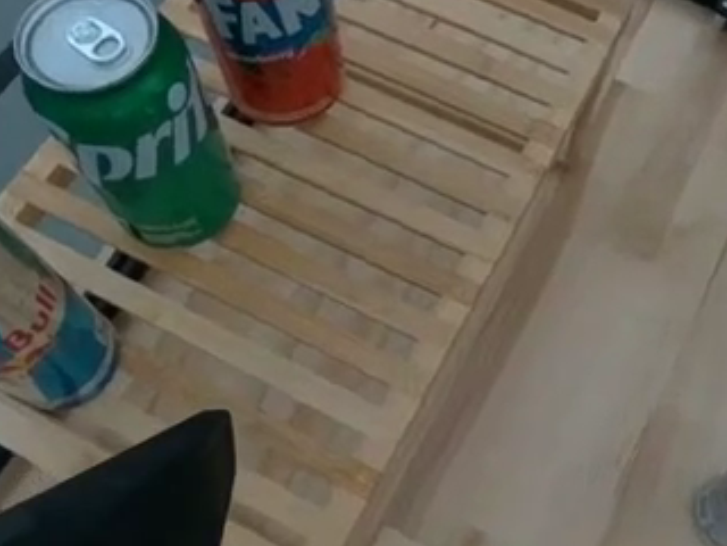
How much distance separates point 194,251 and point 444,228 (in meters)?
0.130

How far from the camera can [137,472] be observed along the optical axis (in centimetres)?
8.3

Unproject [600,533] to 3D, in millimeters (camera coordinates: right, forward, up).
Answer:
(161, 474, -176)

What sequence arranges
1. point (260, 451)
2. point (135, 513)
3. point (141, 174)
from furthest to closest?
point (260, 451)
point (141, 174)
point (135, 513)

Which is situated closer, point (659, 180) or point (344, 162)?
point (344, 162)

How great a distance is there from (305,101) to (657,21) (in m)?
0.415

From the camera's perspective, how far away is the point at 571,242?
1.863 feet

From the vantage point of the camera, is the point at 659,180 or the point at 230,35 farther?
the point at 659,180

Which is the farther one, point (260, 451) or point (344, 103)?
point (344, 103)

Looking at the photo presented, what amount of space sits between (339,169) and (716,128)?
0.373 meters

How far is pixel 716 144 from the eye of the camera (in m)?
0.597

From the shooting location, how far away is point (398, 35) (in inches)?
17.55

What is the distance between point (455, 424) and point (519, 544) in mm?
93

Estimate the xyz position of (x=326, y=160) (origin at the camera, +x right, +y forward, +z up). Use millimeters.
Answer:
(-19, 413, 61)

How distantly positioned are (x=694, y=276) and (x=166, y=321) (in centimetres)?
39.4

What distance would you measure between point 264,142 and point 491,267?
0.143 meters

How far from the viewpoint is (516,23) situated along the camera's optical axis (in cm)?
44.6

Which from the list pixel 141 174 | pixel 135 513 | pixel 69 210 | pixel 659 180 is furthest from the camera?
pixel 659 180

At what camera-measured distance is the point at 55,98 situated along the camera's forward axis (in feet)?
0.959

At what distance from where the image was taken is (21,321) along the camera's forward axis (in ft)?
0.947

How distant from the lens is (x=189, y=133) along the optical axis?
0.324 metres

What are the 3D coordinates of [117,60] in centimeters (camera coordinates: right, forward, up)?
(-9.1, 29.3, 7.9)

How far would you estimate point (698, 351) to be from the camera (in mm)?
523
